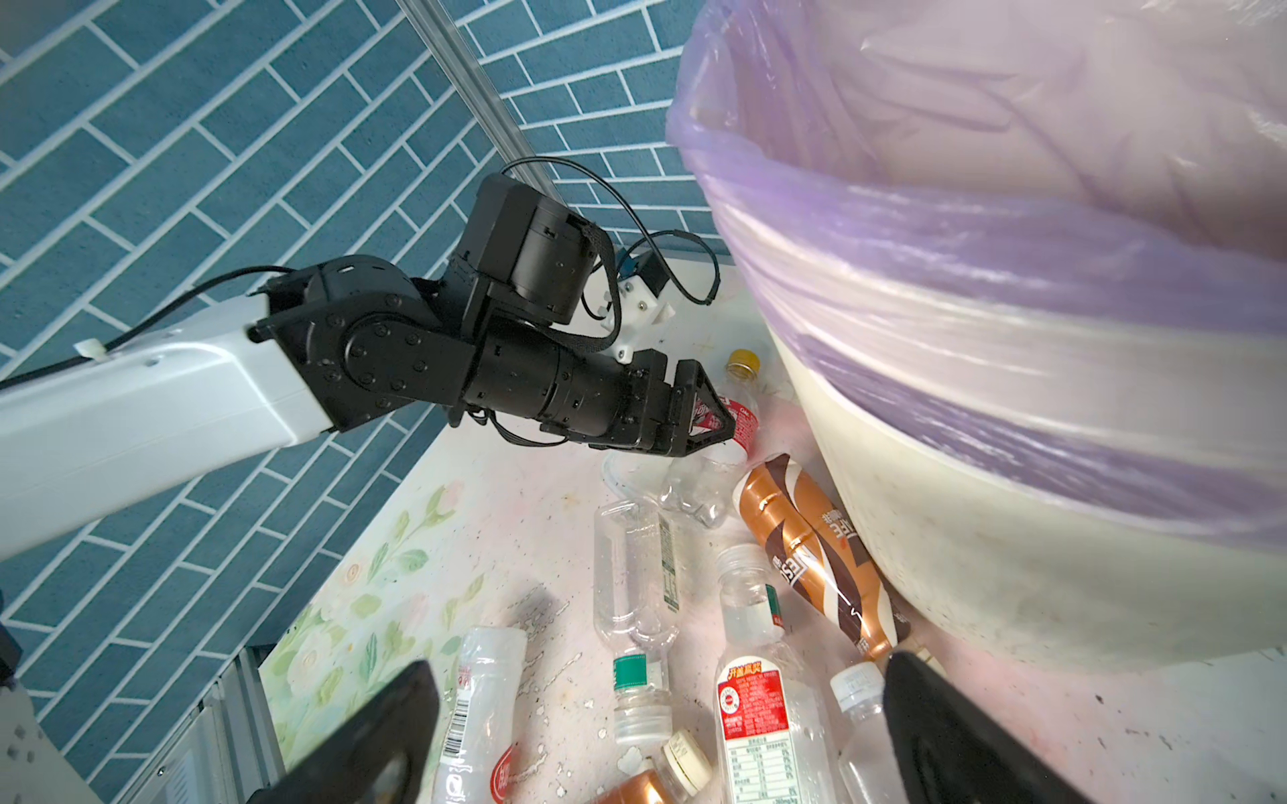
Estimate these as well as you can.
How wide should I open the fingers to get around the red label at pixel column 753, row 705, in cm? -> 3.9
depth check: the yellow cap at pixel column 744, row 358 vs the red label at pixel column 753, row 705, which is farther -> yellow cap
